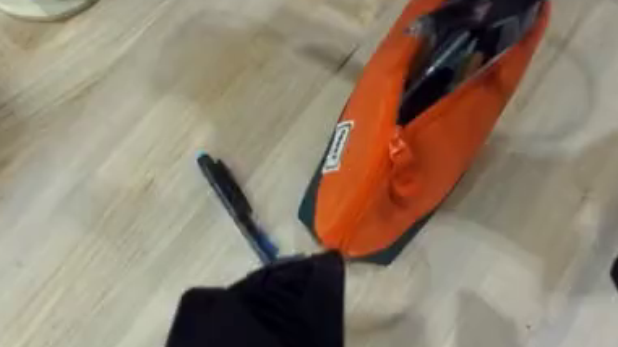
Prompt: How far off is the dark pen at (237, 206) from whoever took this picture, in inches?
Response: 17 inches

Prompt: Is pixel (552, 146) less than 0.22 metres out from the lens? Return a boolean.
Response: false

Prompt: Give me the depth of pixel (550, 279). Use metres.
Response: 0.42 metres

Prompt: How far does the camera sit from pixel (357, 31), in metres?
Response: 0.48 metres

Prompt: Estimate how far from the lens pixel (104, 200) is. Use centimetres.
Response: 43 centimetres

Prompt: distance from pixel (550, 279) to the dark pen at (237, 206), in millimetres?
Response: 233 millimetres

